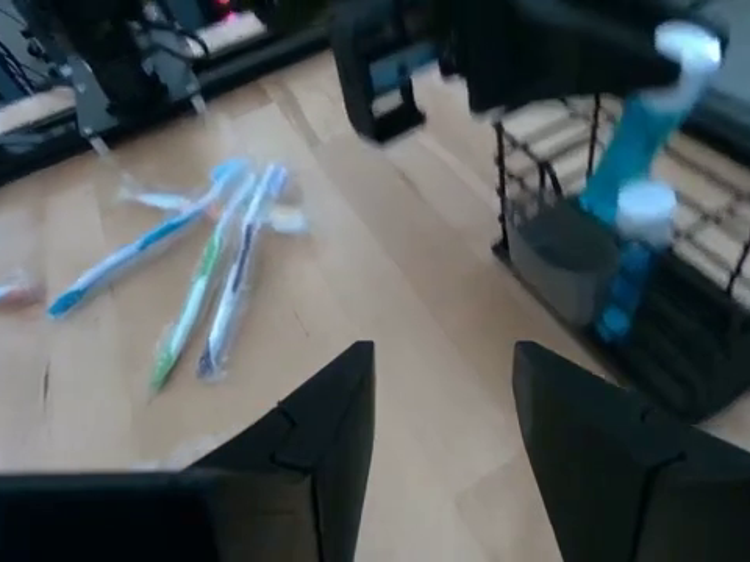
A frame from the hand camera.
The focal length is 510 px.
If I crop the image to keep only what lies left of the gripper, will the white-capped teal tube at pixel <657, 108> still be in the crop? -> no
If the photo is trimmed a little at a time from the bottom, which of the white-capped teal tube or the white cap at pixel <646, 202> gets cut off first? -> the white cap
